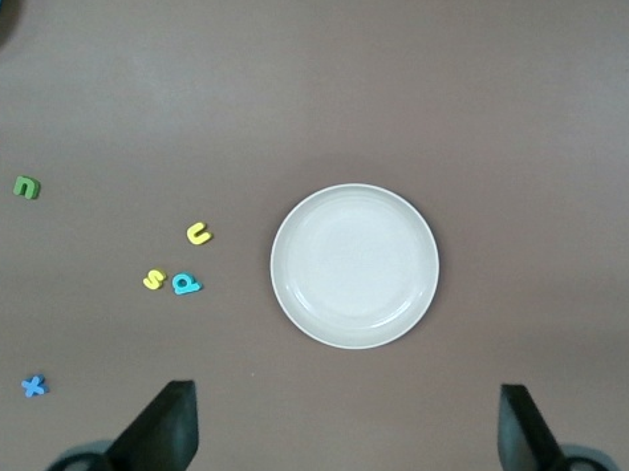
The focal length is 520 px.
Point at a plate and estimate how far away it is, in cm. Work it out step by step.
Location: (354, 259)
Edges: (271, 266), (438, 266)
Apparent size = 438 - 271 = 167 px
True size ~ 19.8 cm
Distance = focal length * true size / apparent size = 520 * 19.8 / 167 = 61.7 cm
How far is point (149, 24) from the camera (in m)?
0.605
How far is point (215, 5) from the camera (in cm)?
60.2
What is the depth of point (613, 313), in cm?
62.5
